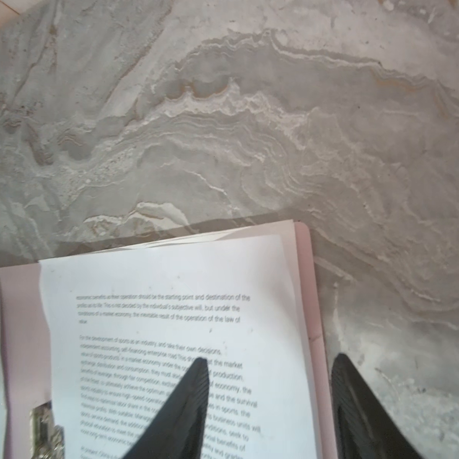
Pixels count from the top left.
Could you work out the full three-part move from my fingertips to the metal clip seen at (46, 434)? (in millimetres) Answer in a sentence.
The move is 165 mm to the left, 135 mm down and 48 mm forward.
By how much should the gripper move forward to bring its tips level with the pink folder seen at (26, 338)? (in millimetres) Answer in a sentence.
It's 95 mm.
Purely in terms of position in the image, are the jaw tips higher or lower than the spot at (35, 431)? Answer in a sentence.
The jaw tips are higher in the image.
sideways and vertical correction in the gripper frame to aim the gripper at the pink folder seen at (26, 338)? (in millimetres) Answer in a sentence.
In the tool frame, pointing the fingers straight at the pink folder seen at (26, 338) calls for a shift of 202 mm to the left and 93 mm down.
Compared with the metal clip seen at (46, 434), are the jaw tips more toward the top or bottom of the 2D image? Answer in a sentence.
The jaw tips are nearer the top of the 2D image than the metal clip seen at (46, 434).
